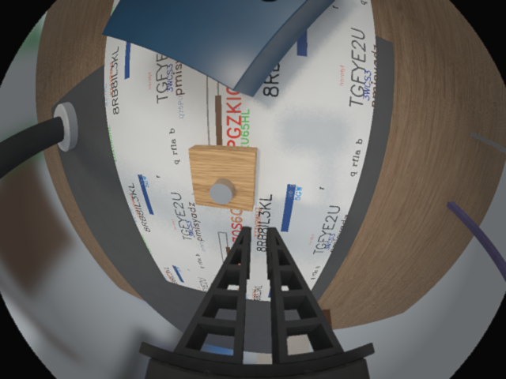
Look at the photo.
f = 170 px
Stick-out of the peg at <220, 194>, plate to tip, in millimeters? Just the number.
11
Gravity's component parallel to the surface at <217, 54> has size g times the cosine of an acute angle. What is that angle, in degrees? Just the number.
90
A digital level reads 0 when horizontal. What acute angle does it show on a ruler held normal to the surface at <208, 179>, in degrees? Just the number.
90
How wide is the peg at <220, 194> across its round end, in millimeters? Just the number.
21
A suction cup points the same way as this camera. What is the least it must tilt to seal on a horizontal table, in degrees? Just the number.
29
